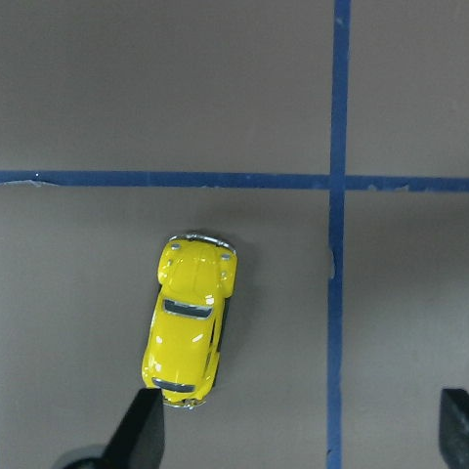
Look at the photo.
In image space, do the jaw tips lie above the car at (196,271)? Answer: no
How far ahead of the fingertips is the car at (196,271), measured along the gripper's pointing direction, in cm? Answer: 10.9
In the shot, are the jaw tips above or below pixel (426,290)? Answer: below
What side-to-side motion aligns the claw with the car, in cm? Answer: left: 5.2
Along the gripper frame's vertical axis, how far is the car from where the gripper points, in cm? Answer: up: 2.6
